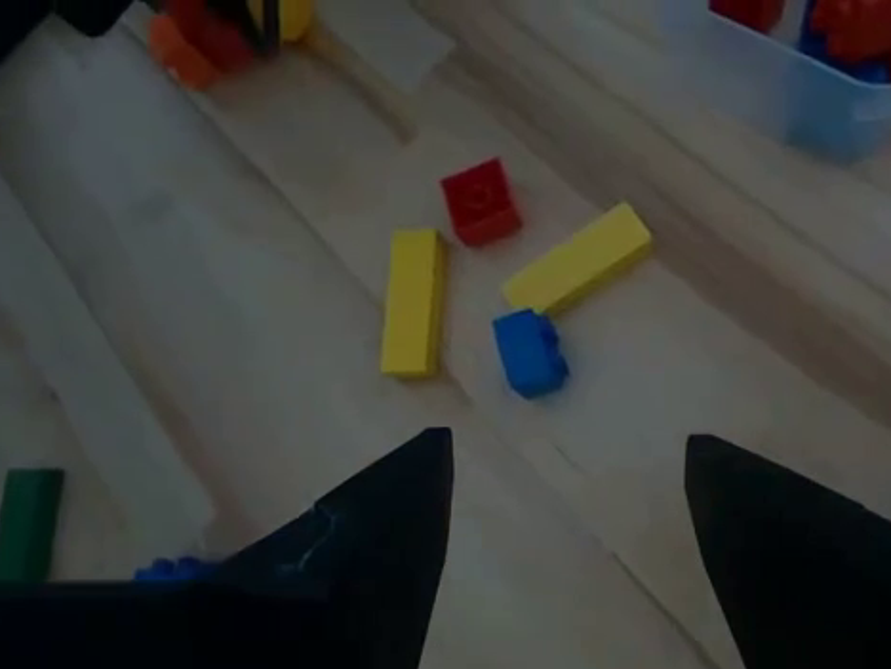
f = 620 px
Prompt: How wide do my fingers need to spread to hold the shorter yellow bar at (612, 244)? Tell me briefly.
Response: Something like 25 mm.

Prompt: What's the grasp width for the red cube at (484, 212)? Tell me briefly.
Response: Around 32 mm across.

Prompt: The red cube at (484, 212) and the small blue plastic brick at (535, 370): which is further from the camera? Answer in a sentence.
Response: The red cube sits farther back.

Prompt: How far is the shorter yellow bar at (612, 244) from where the picture was taken? Answer in a sentence.
Response: Its depth is about 288 mm.

Prompt: What's the physical length of the shorter yellow bar at (612, 244)? Tell me briefly.
Response: 71 mm end to end.

Prompt: distance between the shorter yellow bar at (612, 244) and the red cube at (484, 212)? Answer in a sentence.
Response: The distance is about 65 mm.

